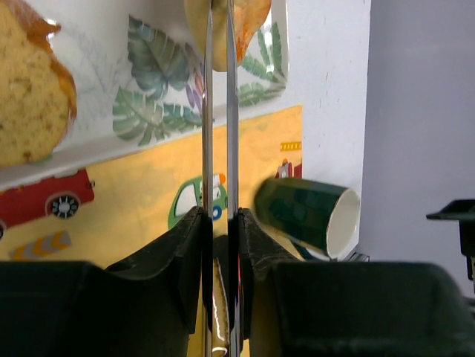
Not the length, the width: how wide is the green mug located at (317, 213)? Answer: The green mug located at (317, 213): about 12.8 centimeters.
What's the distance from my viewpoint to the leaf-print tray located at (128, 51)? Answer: Somewhere near 22.5 centimeters.
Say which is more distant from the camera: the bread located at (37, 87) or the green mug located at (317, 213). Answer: I think the green mug.
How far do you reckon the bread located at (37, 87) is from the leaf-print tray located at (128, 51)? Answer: Just about 8.0 centimeters.
